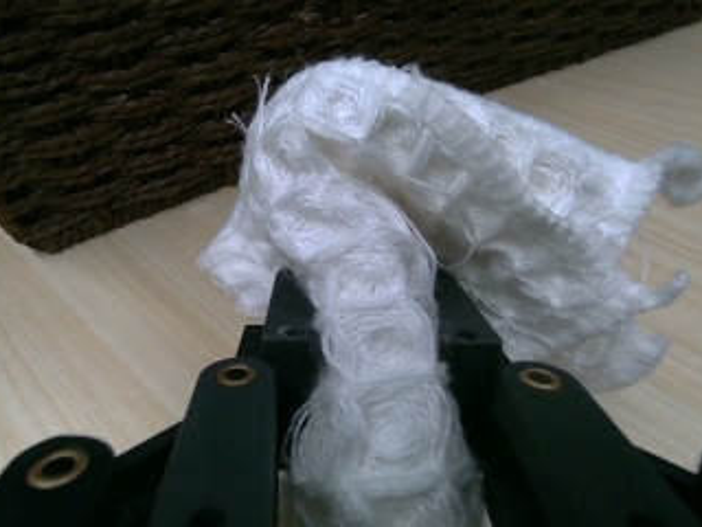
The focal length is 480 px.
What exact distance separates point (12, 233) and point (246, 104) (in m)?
0.100

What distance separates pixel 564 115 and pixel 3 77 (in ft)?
0.749

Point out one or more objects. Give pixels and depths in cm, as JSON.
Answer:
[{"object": "white cloth", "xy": [417, 251], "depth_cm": 8.7}]

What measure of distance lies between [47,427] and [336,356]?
0.115m

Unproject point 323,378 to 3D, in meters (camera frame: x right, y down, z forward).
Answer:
(-0.005, 0.018, 0.076)

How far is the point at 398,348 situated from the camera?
2.94 inches

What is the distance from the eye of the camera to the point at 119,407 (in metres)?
0.142

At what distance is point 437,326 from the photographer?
0.081 metres

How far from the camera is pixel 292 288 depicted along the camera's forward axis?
0.090 meters

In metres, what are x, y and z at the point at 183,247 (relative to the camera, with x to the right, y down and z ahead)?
(-0.066, -0.006, 0.182)

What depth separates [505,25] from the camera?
0.222m

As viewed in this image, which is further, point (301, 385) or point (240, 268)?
point (240, 268)

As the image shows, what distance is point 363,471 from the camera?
0.066 meters

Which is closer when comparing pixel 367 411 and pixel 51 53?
pixel 367 411

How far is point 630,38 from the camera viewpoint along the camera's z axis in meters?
0.269

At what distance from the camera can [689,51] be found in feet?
0.880

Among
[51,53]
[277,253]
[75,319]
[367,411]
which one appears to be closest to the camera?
[367,411]
